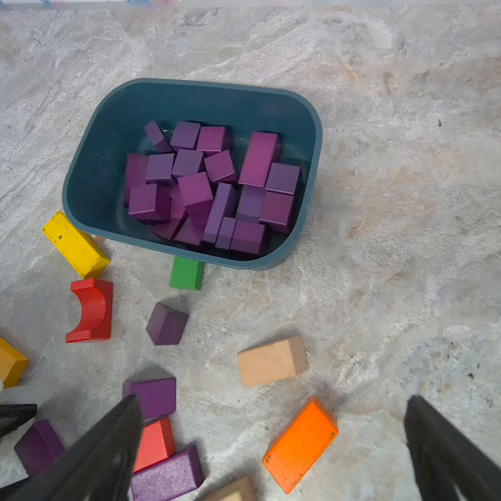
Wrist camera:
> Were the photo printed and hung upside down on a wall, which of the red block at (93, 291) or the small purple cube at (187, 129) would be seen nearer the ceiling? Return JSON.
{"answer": "the red block"}
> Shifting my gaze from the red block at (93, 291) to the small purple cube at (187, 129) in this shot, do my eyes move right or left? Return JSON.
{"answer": "right"}
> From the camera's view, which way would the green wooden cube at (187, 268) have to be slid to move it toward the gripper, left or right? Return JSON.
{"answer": "right"}
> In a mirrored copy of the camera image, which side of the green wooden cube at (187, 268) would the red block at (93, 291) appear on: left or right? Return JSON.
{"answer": "right"}
